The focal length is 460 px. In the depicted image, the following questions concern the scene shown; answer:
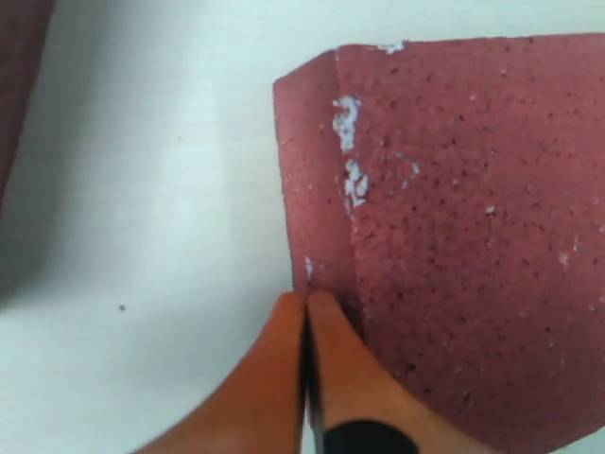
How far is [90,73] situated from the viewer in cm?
13.3

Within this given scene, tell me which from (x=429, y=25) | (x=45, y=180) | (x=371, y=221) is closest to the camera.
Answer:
(x=371, y=221)

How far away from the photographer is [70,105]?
0.432 feet

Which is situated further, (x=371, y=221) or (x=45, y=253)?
(x=45, y=253)

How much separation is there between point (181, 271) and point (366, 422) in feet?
0.307

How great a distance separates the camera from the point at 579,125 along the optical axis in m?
0.130

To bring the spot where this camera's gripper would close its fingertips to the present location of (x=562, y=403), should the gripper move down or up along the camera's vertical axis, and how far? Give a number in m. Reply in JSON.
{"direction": "down", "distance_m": 0.021}

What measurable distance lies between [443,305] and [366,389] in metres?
0.046

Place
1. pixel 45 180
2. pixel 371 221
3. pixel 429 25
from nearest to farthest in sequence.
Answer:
pixel 371 221 < pixel 45 180 < pixel 429 25

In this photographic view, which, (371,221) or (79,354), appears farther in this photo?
(79,354)

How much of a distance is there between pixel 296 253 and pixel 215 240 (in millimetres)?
26

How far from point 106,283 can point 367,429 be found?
101 mm

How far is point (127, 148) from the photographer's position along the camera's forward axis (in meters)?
0.137

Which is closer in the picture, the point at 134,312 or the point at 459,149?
the point at 459,149

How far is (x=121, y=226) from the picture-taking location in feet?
0.454

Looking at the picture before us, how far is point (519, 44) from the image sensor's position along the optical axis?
123 mm

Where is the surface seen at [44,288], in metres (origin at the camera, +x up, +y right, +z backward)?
(-0.024, -0.072, -0.133)

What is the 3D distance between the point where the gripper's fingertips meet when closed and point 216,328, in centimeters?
4.3

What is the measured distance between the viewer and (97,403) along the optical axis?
14.0 cm

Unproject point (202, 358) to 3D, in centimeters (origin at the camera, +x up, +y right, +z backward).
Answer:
(-4.9, -3.2, -15.0)

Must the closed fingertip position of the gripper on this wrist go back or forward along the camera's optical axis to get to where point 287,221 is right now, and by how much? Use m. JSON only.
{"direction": "forward", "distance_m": 0.030}

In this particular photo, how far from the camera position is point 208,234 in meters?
0.147

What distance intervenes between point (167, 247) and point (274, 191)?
0.038m

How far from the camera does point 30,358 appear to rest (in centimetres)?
13.3

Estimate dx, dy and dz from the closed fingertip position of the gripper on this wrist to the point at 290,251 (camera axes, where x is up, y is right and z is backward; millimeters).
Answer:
(17, -5, -32)

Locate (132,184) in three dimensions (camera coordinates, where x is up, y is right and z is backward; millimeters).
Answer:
(6, -50, -139)

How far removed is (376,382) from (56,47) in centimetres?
12.0
